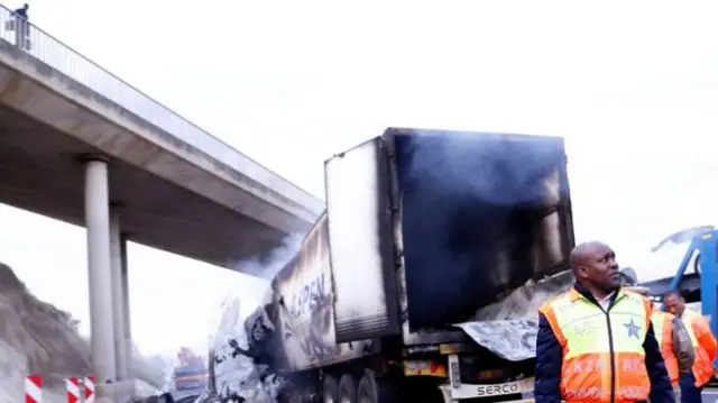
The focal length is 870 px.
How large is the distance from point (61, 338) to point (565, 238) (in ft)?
71.2

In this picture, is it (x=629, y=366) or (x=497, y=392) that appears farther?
(x=497, y=392)

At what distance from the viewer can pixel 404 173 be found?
31.0 ft

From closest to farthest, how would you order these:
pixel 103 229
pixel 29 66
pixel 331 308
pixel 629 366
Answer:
pixel 629 366
pixel 331 308
pixel 29 66
pixel 103 229

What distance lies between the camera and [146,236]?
3256cm

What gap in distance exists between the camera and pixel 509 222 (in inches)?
425

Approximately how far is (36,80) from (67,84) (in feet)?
3.49

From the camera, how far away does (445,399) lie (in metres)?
9.02

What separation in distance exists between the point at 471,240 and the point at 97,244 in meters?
14.6

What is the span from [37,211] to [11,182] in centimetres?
394

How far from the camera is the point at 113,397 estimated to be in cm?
2130

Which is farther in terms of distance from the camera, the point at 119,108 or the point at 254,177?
the point at 254,177

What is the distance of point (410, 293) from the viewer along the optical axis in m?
10.0

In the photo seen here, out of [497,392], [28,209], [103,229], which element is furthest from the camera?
[28,209]

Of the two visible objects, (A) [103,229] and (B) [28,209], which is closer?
(A) [103,229]

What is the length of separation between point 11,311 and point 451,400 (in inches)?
762

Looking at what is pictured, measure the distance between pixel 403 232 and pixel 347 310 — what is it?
104cm

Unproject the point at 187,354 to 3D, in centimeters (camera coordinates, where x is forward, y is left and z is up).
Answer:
(2447, 481, -429)

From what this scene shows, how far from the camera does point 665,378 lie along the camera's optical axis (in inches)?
146

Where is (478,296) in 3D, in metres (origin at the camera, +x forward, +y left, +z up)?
(10.85, -1.49, -1.19)

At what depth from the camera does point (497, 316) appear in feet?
34.5

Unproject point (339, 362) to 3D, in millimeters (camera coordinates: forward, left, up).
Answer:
(10883, 245, -2004)

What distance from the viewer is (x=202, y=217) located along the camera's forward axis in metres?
28.6
